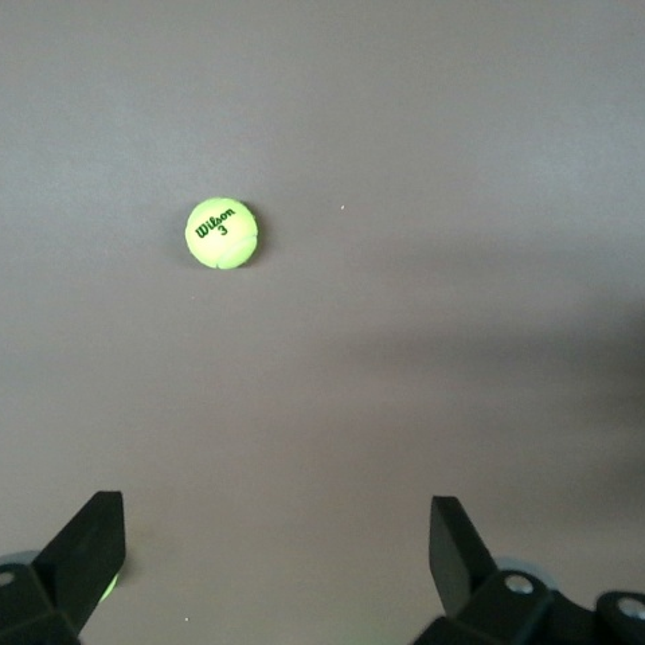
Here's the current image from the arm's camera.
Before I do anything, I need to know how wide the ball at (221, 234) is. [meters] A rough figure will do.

0.07 m.

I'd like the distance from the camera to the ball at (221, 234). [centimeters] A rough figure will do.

48 cm.

